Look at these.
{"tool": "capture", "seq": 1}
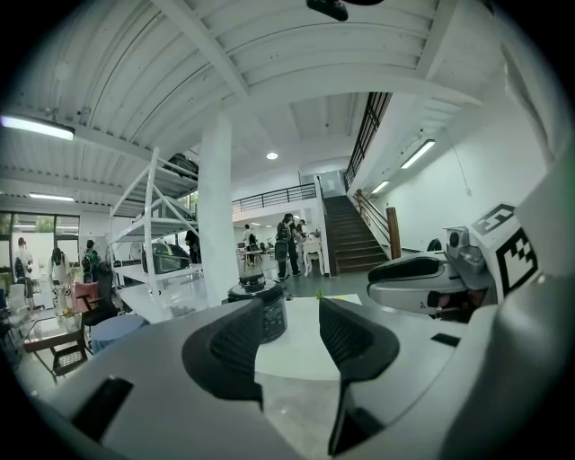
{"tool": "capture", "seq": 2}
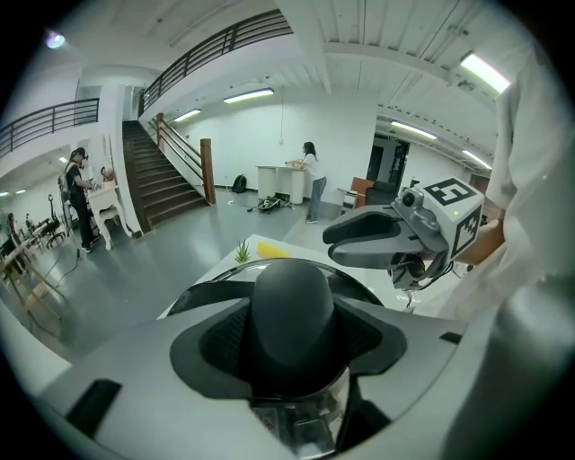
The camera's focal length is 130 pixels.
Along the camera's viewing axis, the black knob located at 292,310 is 0.09m out.
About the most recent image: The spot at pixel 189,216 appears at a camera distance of 2.02m.
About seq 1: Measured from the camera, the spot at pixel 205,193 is 1.10m away.
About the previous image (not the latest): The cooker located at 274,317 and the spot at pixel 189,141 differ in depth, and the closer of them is the cooker located at 274,317.
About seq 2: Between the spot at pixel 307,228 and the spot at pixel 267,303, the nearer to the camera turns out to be the spot at pixel 267,303.
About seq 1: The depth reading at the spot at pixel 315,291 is 2.16m.
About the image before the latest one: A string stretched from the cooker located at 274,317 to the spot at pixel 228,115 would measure 1.96m.
